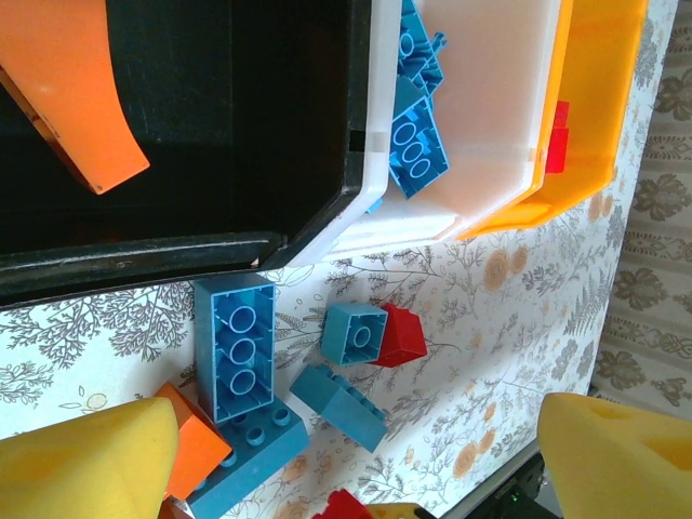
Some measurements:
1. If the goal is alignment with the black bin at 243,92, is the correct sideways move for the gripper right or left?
left
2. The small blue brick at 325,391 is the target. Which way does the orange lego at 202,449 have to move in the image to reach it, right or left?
right
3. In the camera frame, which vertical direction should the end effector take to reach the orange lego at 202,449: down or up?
down
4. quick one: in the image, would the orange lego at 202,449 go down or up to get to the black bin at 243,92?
up
